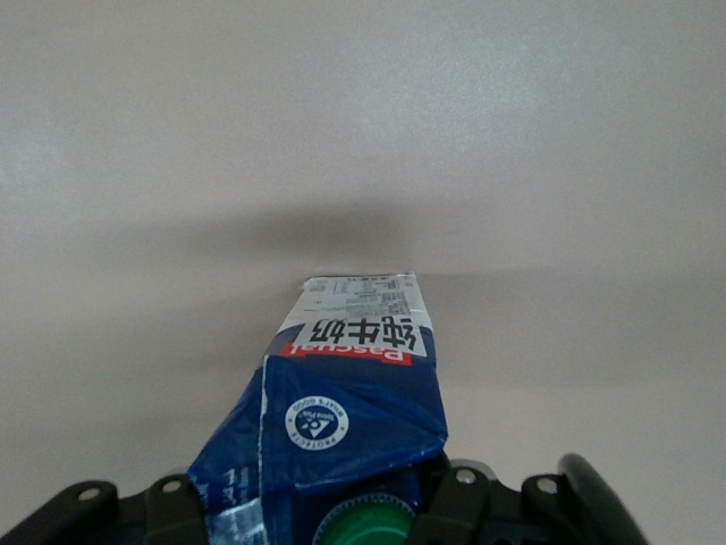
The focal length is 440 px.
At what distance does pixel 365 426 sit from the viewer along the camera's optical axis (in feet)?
0.403

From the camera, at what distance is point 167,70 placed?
26.6 centimetres

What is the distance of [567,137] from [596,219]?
5.5 centimetres

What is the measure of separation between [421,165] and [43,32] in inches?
9.53

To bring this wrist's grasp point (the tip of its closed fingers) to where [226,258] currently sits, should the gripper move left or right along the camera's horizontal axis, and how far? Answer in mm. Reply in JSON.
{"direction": "left", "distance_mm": 83}

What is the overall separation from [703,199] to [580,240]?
7.8 centimetres

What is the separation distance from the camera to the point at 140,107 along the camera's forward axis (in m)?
0.272

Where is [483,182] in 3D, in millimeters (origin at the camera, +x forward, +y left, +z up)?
(276, -74, 58)

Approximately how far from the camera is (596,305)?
0.293 metres

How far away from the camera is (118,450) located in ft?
1.105

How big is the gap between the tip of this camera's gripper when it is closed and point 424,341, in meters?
0.049

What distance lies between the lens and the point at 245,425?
123 millimetres

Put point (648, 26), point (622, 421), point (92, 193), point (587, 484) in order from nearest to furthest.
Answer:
point (587, 484), point (648, 26), point (92, 193), point (622, 421)

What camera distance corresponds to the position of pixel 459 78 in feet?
0.855

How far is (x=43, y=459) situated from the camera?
342 millimetres

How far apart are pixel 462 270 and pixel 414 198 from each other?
58mm

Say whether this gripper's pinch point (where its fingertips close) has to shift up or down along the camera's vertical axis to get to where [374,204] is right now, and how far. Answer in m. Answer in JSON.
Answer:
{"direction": "up", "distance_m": 0.104}

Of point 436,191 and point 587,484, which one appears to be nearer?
point 587,484

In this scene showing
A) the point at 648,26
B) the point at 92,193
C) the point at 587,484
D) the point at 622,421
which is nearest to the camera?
the point at 587,484

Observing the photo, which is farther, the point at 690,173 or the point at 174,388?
the point at 174,388

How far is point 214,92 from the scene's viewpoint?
0.268 meters

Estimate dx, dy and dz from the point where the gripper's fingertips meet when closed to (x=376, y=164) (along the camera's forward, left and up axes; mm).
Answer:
(112, -17, 129)

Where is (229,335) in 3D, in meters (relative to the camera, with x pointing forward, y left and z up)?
(0.309, 0.096, -0.043)

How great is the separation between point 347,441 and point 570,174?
22.9 centimetres

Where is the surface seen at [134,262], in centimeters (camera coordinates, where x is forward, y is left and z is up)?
(29.8, 15.8, 0.8)

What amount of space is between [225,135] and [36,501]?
13.11 inches

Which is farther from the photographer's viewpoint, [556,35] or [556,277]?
[556,277]
